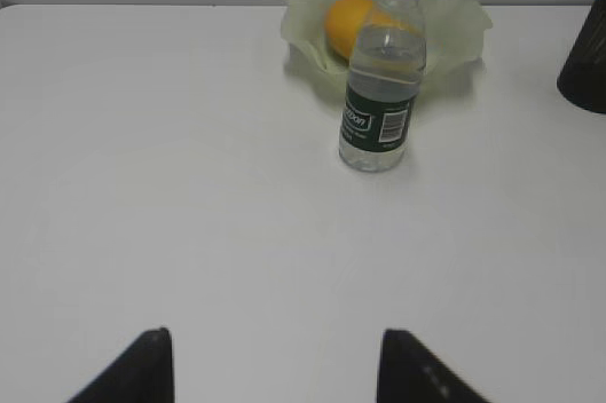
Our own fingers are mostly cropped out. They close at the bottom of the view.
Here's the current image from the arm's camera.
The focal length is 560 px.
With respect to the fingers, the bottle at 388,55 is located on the right.
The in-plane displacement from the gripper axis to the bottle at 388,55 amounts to 0.089m right and 0.039m up.
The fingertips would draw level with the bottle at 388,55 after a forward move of 0.337m.
